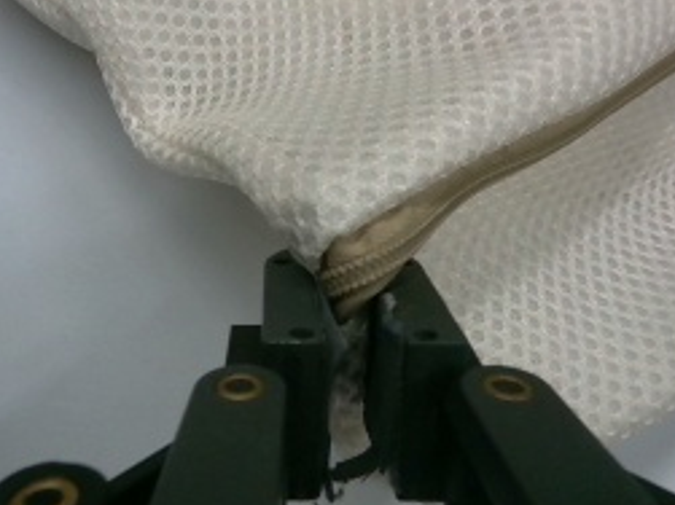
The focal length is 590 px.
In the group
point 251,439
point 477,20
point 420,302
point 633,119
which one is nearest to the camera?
point 251,439

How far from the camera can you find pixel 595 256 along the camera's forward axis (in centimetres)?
14.0

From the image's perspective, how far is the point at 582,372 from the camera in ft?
0.370

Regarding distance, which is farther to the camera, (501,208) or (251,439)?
(501,208)

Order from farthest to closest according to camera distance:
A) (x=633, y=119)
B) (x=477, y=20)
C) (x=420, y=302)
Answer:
(x=633, y=119)
(x=477, y=20)
(x=420, y=302)

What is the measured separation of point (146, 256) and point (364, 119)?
0.271 ft

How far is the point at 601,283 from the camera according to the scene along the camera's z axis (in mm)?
134

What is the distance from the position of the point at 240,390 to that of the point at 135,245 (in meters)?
0.097

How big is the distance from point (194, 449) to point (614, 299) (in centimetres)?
10.3

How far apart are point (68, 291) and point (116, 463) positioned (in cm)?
4.7

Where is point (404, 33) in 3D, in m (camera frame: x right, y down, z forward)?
(0.014, -0.046, 0.125)

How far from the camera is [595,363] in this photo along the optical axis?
0.115 metres

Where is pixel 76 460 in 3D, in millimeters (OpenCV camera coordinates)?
(-57, 46, 123)

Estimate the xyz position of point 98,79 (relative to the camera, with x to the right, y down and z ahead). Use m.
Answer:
(-0.081, -0.058, 0.190)

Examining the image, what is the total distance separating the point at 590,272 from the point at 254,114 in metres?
0.082

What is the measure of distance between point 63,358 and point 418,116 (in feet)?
0.326

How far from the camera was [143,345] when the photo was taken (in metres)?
0.141

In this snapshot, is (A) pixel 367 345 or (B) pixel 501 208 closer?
(A) pixel 367 345

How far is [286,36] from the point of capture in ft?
0.428

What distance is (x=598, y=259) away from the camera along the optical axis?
14.0 cm

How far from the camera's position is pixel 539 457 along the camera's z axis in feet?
0.194

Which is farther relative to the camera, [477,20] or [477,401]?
[477,20]

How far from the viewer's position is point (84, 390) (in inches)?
5.18
